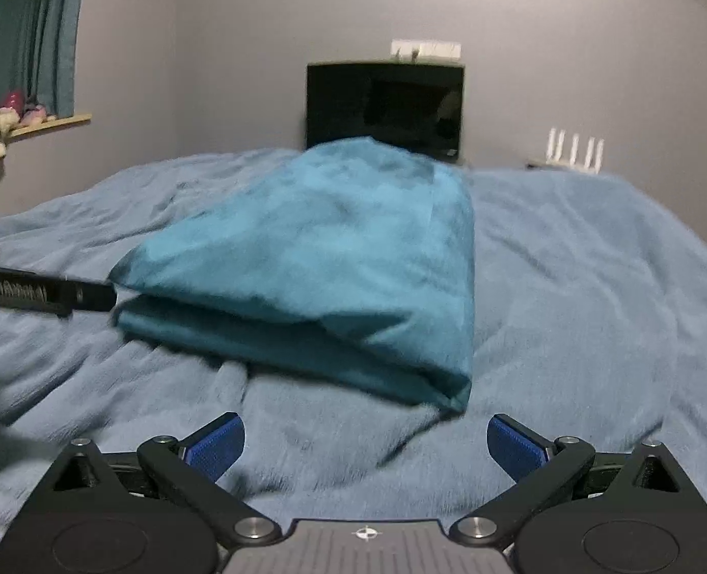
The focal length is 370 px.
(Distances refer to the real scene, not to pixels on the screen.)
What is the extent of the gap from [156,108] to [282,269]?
236.4cm

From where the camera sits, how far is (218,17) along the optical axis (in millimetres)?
1900

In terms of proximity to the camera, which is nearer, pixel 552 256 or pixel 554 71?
pixel 552 256

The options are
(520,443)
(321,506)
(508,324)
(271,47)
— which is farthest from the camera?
(271,47)

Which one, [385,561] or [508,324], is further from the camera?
[508,324]

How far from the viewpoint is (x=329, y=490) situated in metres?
0.192

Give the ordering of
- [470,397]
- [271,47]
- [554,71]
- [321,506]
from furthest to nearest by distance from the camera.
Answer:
1. [271,47]
2. [554,71]
3. [470,397]
4. [321,506]

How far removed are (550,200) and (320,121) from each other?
147.5 cm

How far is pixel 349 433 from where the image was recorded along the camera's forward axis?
22.9 cm

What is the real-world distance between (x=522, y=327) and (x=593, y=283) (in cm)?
14.3

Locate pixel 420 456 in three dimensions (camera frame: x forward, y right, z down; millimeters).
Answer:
(212, 40, 101)

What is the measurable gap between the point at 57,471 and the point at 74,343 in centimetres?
30.2

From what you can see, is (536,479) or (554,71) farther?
(554,71)

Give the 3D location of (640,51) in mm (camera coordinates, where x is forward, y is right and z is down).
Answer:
(1187, 1339, -1188)

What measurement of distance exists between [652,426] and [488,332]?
0.531 feet

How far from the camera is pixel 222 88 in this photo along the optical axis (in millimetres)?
2093

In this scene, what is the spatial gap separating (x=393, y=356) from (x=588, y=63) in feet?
6.223

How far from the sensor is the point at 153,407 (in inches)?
9.65

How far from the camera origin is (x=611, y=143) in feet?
4.682

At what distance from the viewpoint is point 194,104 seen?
7.221ft

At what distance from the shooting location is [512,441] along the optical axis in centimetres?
10.6

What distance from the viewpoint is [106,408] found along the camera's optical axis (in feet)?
0.776

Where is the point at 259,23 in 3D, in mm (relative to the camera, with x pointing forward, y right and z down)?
(1844, -566, -1579)
